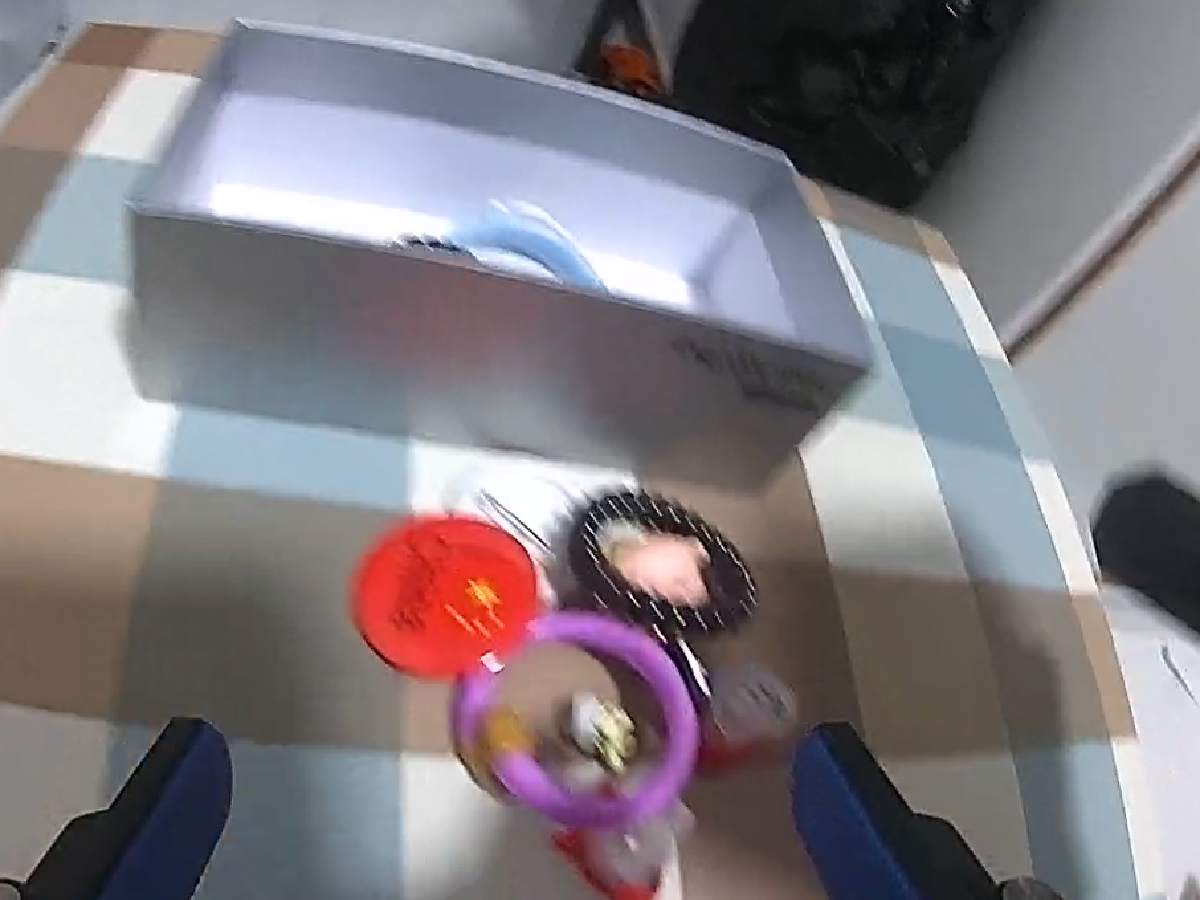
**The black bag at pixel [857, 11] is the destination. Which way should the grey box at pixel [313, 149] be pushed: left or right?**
Right

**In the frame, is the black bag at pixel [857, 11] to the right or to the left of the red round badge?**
Right

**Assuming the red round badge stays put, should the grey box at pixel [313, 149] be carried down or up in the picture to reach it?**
Down

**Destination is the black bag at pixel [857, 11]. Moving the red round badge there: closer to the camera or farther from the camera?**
Farther

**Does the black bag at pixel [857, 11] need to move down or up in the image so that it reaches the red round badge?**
Down

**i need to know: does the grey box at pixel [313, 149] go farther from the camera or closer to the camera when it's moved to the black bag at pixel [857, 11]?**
Farther

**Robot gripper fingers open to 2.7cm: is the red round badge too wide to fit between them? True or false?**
True

